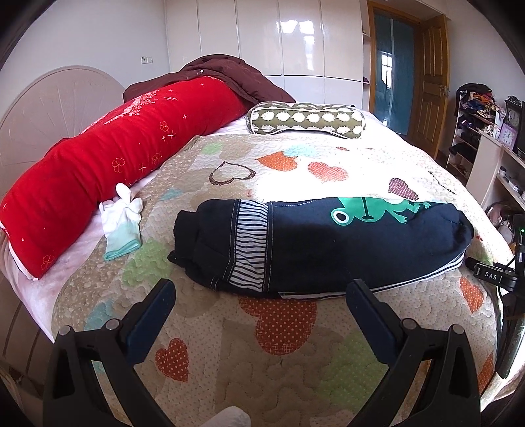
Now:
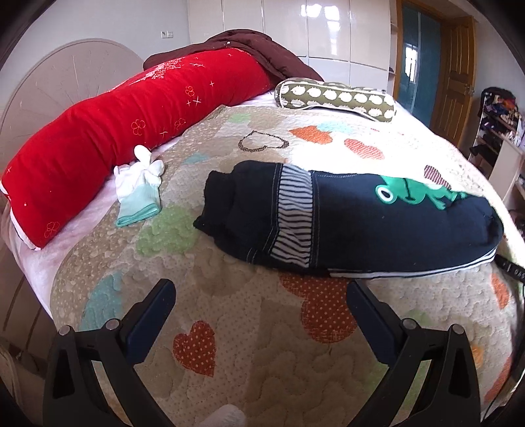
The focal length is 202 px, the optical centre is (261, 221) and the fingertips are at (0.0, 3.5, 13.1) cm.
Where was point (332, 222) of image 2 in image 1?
[285, 249]
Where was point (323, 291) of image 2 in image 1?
[275, 311]
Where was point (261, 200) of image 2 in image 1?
[221, 235]
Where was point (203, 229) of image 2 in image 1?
[176, 262]
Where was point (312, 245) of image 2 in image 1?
[265, 272]
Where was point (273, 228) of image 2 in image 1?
[230, 259]
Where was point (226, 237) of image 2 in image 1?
[194, 268]
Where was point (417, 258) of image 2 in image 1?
[372, 274]
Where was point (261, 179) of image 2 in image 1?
[221, 216]
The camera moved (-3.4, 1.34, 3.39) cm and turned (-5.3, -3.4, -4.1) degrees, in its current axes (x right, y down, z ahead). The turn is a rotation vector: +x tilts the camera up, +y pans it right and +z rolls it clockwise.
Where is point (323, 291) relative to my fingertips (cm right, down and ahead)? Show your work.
In image 1: (275, 311)
Lens distortion: too large to triangulate
Depth ~ 16.4 cm
Right of the camera ~ 5.5 cm
Down from the camera ~ 6.2 cm
Offset = (right, down, depth) - fingertips = (5.5, 6.2, 16.4) - (0.0, 3.5, 13.1) = (5.5, 2.7, 3.3) cm
Would the fingertips close on that exact spot? no
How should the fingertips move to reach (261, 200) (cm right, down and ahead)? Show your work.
In image 1: (221, 235)
Lens distortion: small
Corrected for the turn = (221, 235) rotated by (5.3, 3.4, 4.1) degrees = (233, 214)
Parallax in x = 233 - 261 = -28 px
Pixels from centre = 233 - 261 = -28 px
Depth = (focal length * move right - pixels from centre * move ahead) / parallax = (202 * (-3.4) - (-28) * 3.39) / (-28) = (-686.8 - (-94.92)) / (-28) = -591.88 / (-28) = 21.1 cm
Right of the camera = (x - centre x) * depth / focal length = (261 - 261) * 21.1 / 202 = 0.0 cm
Down from the camera = (y - centre y) * depth / focal length = (200 - 221) * 21.1 / 202 = -2.2 cm
Offset = (right, down, depth) - fingertips = (0.0, -2.2, 21.1) - (0.0, 3.5, 13.1) = (0.0, -5.7, 8.0) cm
Would the fingertips close on that exact spot? no
